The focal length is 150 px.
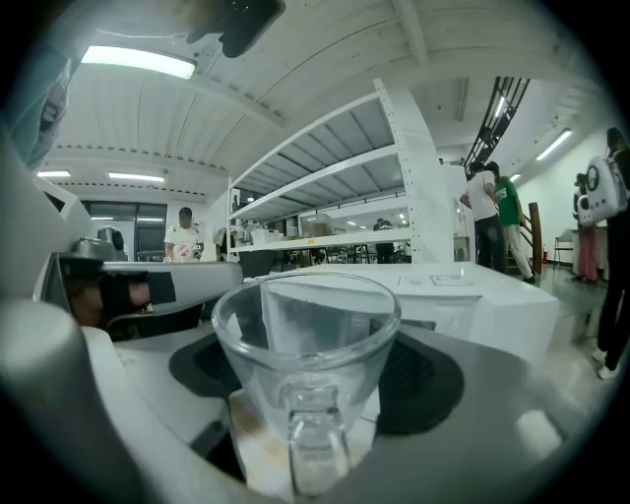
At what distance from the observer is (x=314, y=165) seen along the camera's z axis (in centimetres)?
144.3

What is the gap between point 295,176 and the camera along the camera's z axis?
5.412ft

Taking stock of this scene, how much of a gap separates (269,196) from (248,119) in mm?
1569

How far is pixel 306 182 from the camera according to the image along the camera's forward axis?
920 mm

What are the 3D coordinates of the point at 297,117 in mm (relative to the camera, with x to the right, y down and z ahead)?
(-211, -1781, 1618)

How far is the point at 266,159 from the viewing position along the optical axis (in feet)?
4.004

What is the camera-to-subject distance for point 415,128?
0.804m

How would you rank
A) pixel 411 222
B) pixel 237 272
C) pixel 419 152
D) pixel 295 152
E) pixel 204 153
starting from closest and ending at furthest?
pixel 237 272, pixel 411 222, pixel 419 152, pixel 295 152, pixel 204 153

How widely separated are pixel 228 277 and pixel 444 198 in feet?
3.916

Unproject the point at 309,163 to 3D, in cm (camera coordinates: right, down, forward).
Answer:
(-3.9, -87.3, 139.8)

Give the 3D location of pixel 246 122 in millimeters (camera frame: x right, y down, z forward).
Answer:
(-963, -1830, 1653)

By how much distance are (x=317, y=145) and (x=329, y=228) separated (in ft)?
2.434

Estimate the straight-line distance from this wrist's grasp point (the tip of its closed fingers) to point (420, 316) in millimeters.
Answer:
123

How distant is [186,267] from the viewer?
0.075 metres

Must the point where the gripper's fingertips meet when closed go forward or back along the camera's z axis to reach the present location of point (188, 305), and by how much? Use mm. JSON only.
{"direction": "back", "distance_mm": 33}

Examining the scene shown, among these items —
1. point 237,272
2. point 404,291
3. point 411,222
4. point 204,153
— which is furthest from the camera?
point 204,153

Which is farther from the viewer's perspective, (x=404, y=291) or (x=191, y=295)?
(x=404, y=291)

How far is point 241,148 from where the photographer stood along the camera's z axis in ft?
7.256

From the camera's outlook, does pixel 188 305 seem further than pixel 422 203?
No

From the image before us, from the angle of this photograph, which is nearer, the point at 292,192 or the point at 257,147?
the point at 292,192

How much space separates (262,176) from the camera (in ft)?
5.114

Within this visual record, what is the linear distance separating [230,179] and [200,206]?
10.653 feet

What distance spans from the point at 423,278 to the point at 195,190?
5.200 meters

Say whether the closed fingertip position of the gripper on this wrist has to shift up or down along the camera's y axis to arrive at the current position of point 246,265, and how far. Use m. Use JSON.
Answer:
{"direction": "down", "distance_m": 0.067}

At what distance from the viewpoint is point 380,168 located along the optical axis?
31.61 inches

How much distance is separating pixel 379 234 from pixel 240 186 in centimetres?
178.9

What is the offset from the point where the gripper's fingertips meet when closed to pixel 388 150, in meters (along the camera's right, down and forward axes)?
(0.370, -0.534, 0.491)
